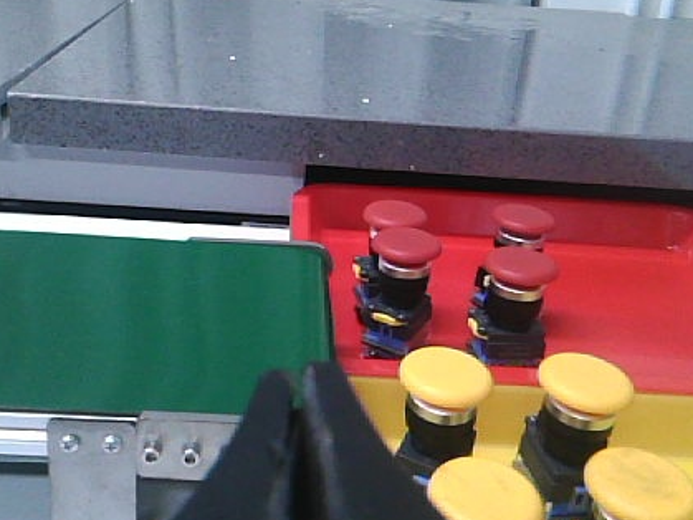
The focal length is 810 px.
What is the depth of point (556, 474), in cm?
34.0
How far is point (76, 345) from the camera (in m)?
0.345
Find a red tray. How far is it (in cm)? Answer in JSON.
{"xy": [660, 292], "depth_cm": 56.7}
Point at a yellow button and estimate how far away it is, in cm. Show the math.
Pixel: (444, 376)
Endpoints: (401, 366), (489, 389)
Span in pixels = sqrt((489 - 401)^2 + (389 - 366)^2) = 91 px
True span: about 3.6 cm
Distance = focal length * true span / span in pixels = 810 * 3.6 / 91 = 32.0 cm
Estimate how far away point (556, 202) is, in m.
0.618
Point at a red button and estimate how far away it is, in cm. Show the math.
Pixel: (521, 219)
Endpoints: (495, 221), (553, 221)
Span in pixels = 553 - 495 = 58 px
True span: about 3.4 cm
Distance = focal length * true span / span in pixels = 810 * 3.4 / 58 = 47.5 cm
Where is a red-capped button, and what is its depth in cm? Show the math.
Pixel: (518, 267)
Endpoints: (486, 259), (557, 278)
Span in pixels = sqrt((557 - 486)^2 + (278 - 259)^2) = 73 px
True span: about 3.6 cm
Distance = focal length * true span / span in pixels = 810 * 3.6 / 73 = 39.9 cm
